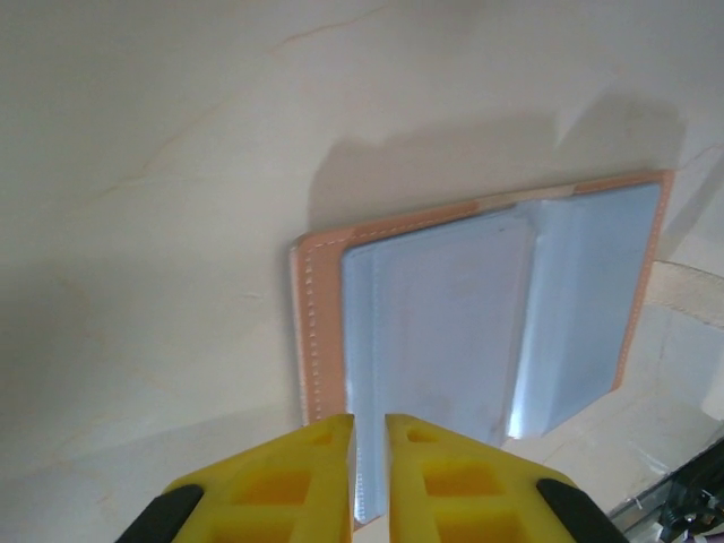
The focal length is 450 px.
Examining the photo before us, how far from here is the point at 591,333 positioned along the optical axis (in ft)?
0.57

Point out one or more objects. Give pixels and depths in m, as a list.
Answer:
- card holder [475, 317]: 0.134 m

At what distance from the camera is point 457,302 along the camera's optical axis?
128 millimetres

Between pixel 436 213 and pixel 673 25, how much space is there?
0.12m

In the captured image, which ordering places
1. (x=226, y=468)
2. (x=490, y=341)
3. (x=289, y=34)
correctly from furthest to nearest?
(x=490, y=341)
(x=289, y=34)
(x=226, y=468)

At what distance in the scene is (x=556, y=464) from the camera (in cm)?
22.1

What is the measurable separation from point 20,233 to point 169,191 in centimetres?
2.6

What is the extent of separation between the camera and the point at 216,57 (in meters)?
0.09

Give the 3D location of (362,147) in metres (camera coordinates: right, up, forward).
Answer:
(0.000, 0.030, 0.108)

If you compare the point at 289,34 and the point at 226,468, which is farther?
the point at 289,34

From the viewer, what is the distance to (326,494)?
6.2 cm

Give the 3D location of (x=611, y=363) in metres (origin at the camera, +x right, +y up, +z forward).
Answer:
(0.108, -0.040, 0.192)

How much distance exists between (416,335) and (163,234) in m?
0.07

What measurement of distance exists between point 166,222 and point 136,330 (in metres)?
0.03

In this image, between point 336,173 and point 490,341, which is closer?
point 336,173

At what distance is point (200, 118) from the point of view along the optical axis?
8.7 centimetres

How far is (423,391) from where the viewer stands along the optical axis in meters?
0.14

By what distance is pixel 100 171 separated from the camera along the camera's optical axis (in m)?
0.08
